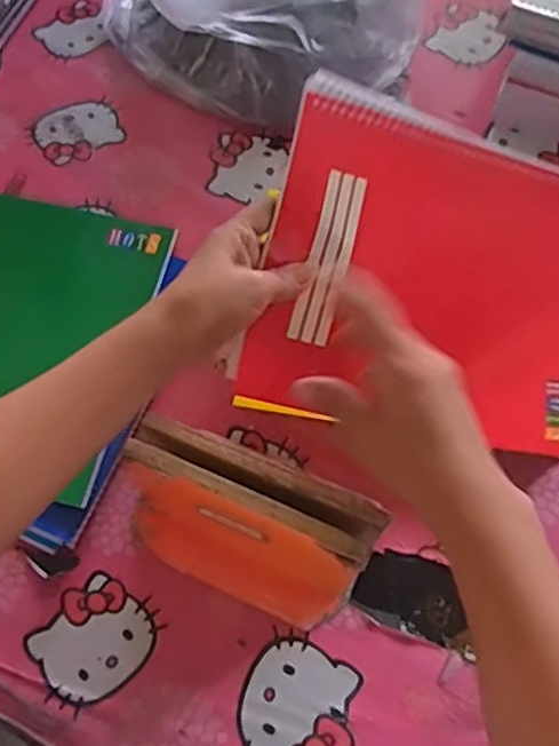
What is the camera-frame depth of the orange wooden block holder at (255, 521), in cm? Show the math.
Opposite edges: (123, 448), (364, 565)
Physical span across the view ≈ 17.2 cm
Span in pixels = √((364 - 123)² + (565 - 448)²) = 268 px
Focal length ≈ 720 px
Distance = focal length × physical span / span in pixels = 720 × 17.2 / 268 = 46.2 cm
